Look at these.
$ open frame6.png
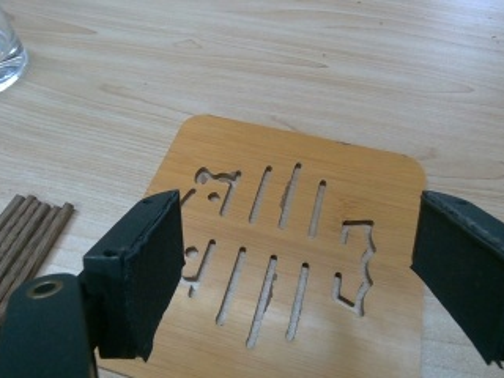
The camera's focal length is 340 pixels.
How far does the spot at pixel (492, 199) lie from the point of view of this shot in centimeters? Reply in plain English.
That's 17.5 centimeters.

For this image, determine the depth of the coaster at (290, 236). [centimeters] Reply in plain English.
I'd estimate 16.4 centimeters.

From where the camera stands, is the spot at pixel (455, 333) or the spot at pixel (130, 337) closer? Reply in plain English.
The spot at pixel (130, 337) is closest.

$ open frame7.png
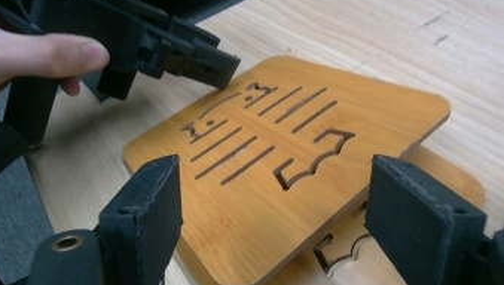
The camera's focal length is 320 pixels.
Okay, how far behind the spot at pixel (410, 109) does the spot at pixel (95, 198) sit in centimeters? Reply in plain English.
3.1 centimeters behind.

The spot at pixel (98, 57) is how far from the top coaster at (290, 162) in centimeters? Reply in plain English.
Just about 10.9 centimeters.

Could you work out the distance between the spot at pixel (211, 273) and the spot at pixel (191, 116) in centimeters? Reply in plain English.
Roughly 11.7 centimeters in a straight line.

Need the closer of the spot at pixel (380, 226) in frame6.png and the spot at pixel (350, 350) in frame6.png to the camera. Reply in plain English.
Pretty sure it's the spot at pixel (350, 350) in frame6.png.

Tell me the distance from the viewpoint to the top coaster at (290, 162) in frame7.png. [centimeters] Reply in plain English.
Around 15.9 centimeters.

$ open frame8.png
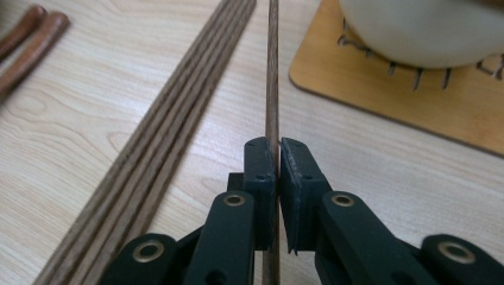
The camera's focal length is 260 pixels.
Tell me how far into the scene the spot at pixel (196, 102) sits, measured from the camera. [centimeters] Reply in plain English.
Estimated at 16.0 centimeters.

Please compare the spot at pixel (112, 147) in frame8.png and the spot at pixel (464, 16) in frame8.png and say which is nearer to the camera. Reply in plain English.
Looks like the spot at pixel (464, 16) in frame8.png.

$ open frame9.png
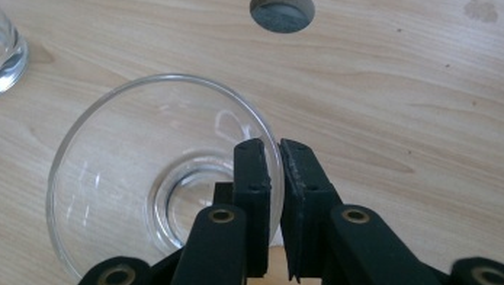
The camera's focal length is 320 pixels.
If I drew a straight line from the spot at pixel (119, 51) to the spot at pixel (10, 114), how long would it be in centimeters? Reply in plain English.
They're about 8.0 centimeters apart.

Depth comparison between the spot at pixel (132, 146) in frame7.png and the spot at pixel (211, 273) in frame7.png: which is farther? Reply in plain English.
Farther: the spot at pixel (132, 146) in frame7.png

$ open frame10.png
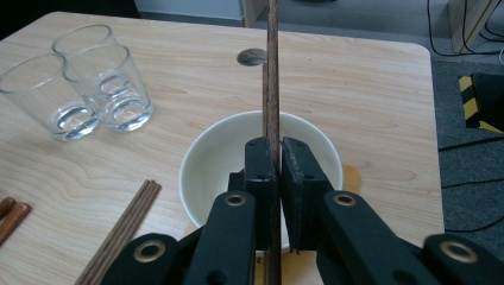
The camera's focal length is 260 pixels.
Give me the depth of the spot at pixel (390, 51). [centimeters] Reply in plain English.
The depth is 37.8 centimeters.

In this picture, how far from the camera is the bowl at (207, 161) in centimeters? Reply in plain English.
22.4 centimeters from the camera.

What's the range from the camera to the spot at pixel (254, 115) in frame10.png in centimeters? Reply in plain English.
The spot at pixel (254, 115) in frame10.png sits about 23.0 centimeters away.

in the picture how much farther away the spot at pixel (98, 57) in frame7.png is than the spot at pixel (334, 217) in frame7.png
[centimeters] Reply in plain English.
About 3.2 centimeters further away.

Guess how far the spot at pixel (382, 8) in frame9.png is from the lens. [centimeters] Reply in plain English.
24.7 centimeters or so.

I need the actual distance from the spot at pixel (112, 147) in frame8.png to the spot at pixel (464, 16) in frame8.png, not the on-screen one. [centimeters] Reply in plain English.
Straight line: 18.1 centimeters.

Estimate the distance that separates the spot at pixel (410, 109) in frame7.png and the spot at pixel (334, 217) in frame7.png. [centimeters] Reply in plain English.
Looks like 7.5 centimeters.

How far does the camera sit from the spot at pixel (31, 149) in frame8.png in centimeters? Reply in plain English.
That's 16.0 centimeters.

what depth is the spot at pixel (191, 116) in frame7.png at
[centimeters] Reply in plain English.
Depth: 21.7 centimeters.

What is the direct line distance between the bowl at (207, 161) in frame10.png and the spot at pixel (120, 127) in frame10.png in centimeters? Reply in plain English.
Best guess: 16.5 centimeters.

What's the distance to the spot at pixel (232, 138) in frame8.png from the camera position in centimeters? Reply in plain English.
Roughly 15.2 centimeters from the viewpoint.

